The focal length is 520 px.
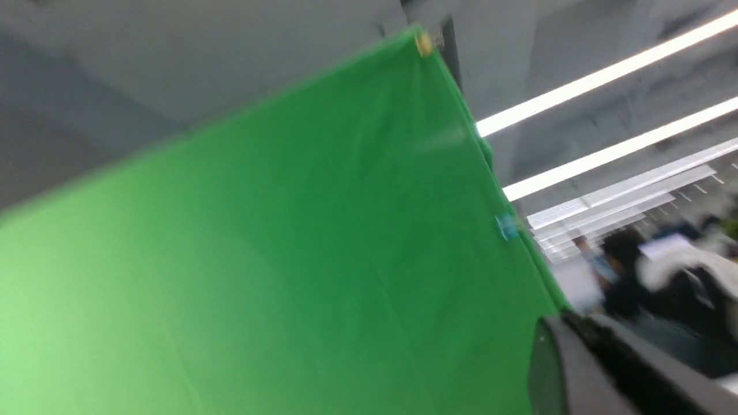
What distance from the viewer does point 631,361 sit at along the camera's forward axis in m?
0.09

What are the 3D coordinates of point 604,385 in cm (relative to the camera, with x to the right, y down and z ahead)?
(3.7, 2.8, 8.7)

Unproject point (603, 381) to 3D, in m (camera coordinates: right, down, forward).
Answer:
(0.037, 0.027, 0.087)

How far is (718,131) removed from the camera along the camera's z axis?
3.40 metres

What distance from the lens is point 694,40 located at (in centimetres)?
264.3

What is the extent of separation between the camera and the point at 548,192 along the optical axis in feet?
12.36

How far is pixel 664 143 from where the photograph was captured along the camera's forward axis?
3.60 m

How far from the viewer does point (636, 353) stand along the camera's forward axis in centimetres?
9.3

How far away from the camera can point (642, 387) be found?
86 millimetres

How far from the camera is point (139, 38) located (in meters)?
1.52

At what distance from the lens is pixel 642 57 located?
2.73 m

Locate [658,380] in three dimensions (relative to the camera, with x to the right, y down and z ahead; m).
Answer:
(0.045, 0.026, 0.085)
